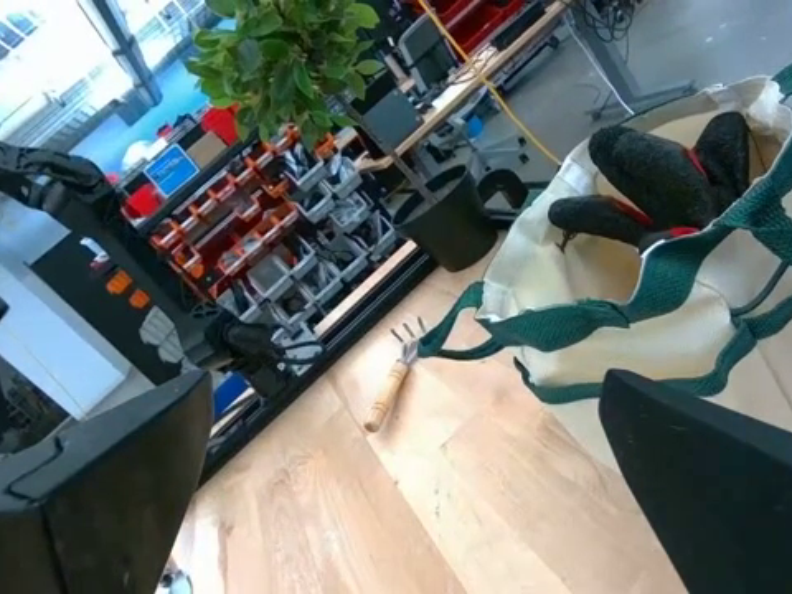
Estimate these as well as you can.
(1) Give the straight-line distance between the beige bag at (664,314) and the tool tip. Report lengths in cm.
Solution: 14.4 centimeters
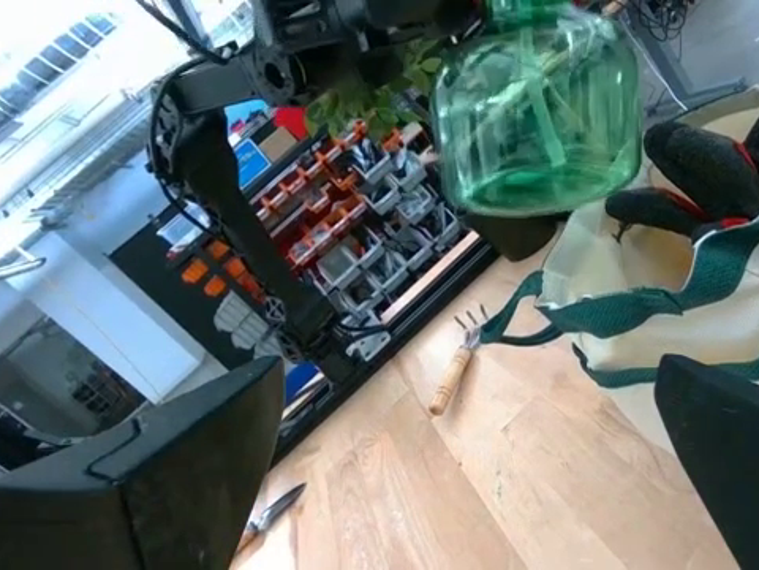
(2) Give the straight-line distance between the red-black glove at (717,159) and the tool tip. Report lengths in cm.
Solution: 23.5 centimeters
